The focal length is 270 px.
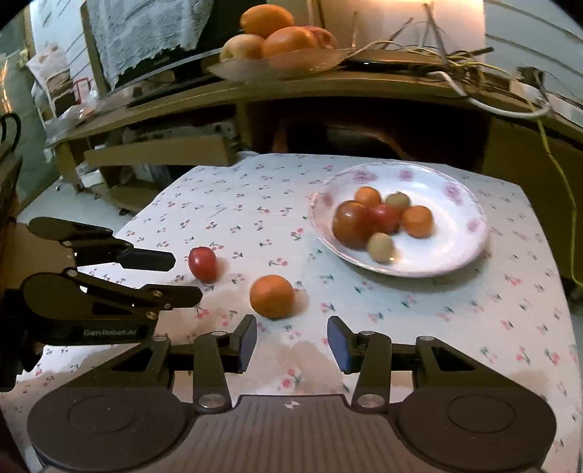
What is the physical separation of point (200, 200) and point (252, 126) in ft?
0.579

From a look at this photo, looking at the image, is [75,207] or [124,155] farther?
[75,207]

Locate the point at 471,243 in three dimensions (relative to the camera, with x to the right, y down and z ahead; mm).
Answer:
(161, -12, 207)

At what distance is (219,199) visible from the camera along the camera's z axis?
0.365m

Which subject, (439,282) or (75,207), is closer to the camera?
(439,282)

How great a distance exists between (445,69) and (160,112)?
1.755 feet

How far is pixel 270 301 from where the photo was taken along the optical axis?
0.663ft

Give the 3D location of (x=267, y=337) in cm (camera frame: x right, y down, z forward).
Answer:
(-2.0, 6.4, 20.6)

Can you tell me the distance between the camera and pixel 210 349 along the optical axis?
0.081m

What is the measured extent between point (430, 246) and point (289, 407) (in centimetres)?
23.1

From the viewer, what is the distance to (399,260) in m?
0.231

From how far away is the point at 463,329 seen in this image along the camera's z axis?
0.575 feet

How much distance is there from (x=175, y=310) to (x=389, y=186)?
10.79 inches

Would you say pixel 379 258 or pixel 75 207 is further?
pixel 75 207

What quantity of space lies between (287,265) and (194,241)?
125 mm

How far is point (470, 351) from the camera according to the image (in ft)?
0.527

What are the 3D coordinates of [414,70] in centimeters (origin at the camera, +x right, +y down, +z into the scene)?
(20.3, -31.2, 34.1)

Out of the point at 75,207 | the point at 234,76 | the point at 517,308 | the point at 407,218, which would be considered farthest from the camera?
the point at 75,207

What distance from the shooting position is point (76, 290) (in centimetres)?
11.7

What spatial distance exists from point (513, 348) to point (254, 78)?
460 mm

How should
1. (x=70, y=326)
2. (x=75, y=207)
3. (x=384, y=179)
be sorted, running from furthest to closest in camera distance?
(x=75, y=207) > (x=384, y=179) > (x=70, y=326)

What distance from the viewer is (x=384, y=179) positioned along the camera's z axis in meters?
0.307

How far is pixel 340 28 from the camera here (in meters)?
0.482
